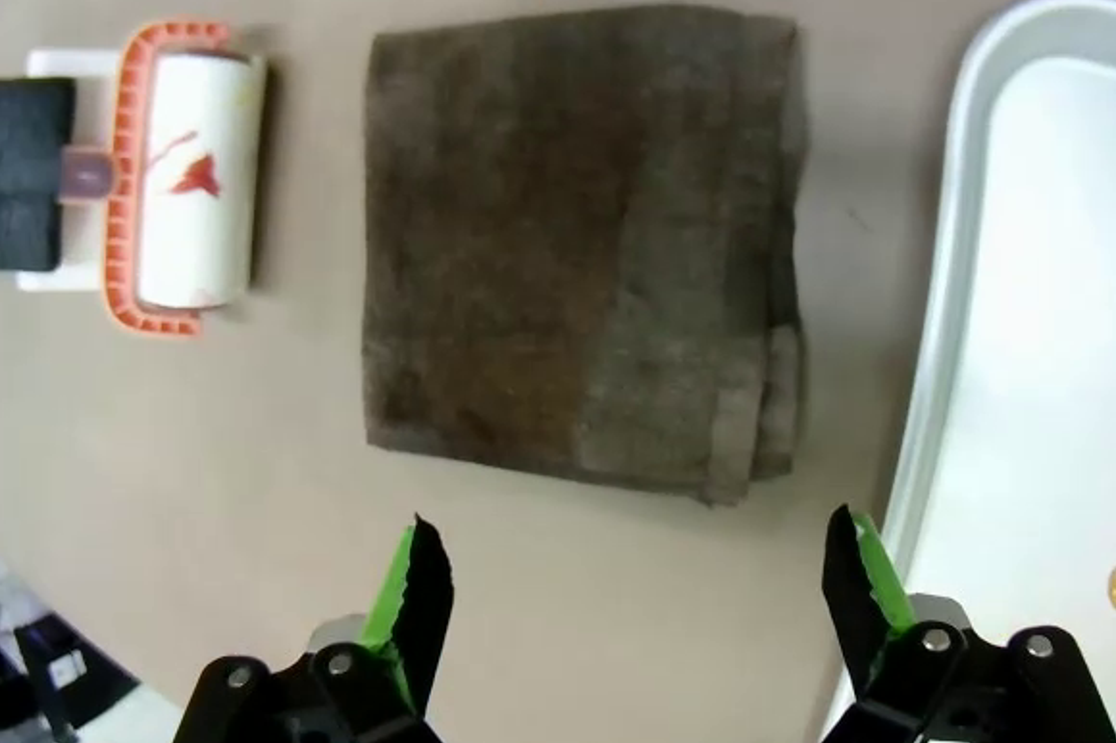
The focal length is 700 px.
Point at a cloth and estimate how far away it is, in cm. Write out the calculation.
Location: (572, 235)
Endpoints: (583, 479), (586, 11)
Apparent size = √((586 - 583)² + (479 - 11)²) = 468 px
Physical size ≈ 16.4 cm
Distance = focal length × physical size / apparent size = 700 × 16.4 / 468 = 24.5 cm
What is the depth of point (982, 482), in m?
0.211
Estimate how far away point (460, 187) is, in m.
0.249
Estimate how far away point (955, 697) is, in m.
0.081
